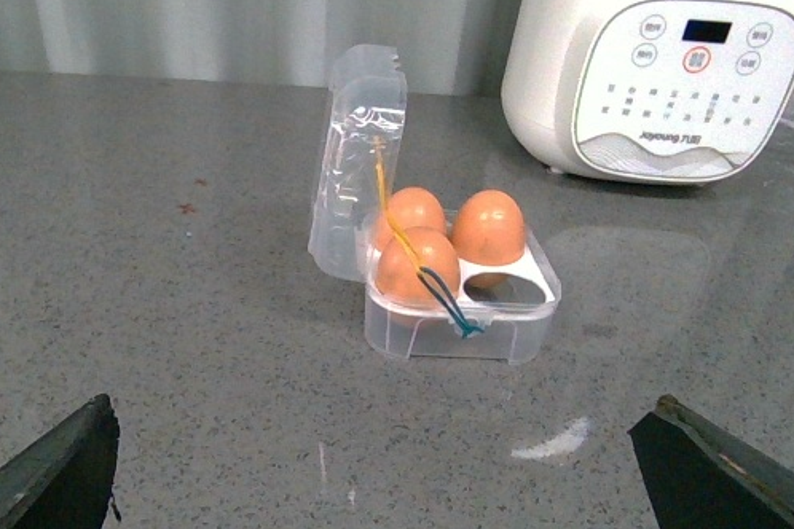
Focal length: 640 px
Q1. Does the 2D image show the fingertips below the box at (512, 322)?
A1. Yes.

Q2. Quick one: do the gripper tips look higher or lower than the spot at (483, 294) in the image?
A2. Lower.

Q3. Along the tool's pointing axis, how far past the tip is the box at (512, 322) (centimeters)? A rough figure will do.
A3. 19 cm.

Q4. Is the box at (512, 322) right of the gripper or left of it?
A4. Right.

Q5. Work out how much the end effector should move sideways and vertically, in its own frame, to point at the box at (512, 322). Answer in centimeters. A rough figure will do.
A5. 9 cm right / 10 cm down.

